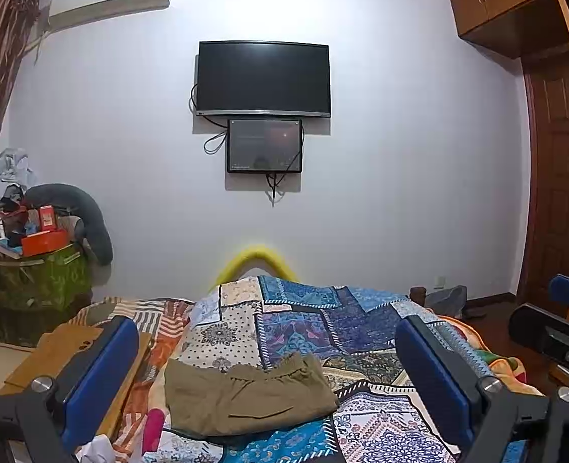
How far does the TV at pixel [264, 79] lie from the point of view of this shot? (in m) 1.549 m.
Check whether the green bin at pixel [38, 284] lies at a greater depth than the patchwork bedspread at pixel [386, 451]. Yes.
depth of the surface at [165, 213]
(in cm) 165.8 cm.
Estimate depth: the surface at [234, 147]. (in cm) 158.8 cm.
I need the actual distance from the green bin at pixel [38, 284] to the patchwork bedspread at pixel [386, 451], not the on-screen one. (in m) 1.568 m.
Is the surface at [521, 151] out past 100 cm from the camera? Yes.
